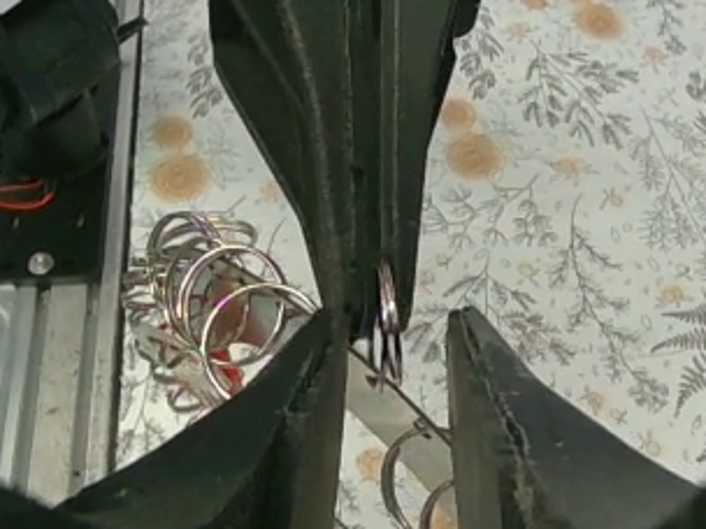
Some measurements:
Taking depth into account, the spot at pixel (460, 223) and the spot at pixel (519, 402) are 50.5 cm apart.
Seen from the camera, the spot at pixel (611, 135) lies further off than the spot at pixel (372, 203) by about 49.3 cm.
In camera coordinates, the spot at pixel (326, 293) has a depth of 16.3 cm.
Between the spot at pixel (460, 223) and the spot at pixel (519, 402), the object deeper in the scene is the spot at pixel (460, 223).
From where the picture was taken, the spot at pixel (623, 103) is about 66.7 cm away.
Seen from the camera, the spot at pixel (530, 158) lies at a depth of 63.4 cm.
